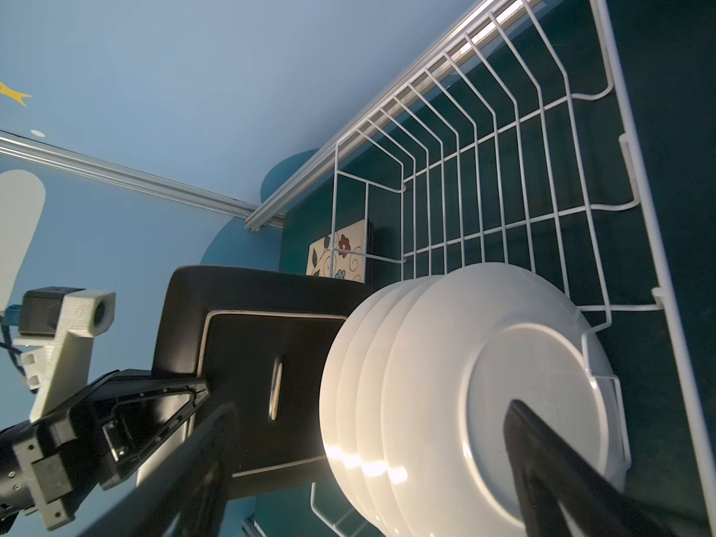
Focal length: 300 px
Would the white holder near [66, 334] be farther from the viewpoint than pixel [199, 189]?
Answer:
Nope.
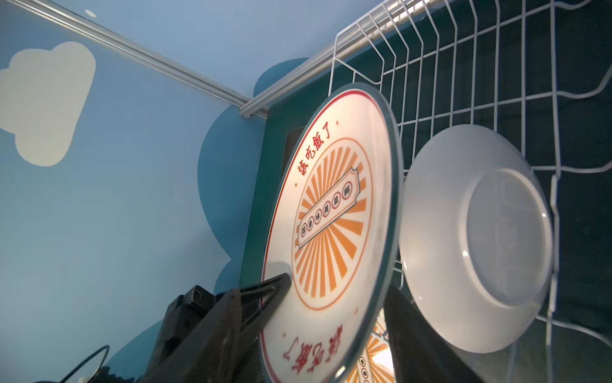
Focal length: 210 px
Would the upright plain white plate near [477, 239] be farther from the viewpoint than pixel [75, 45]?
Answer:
Nope.
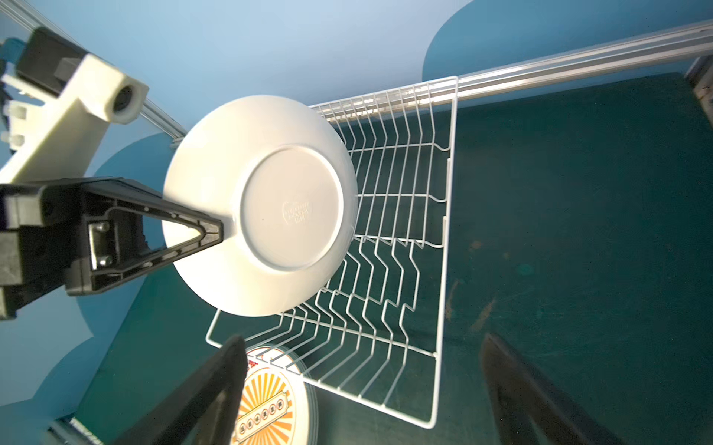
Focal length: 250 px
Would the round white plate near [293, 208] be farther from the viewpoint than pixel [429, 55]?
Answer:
Nope.
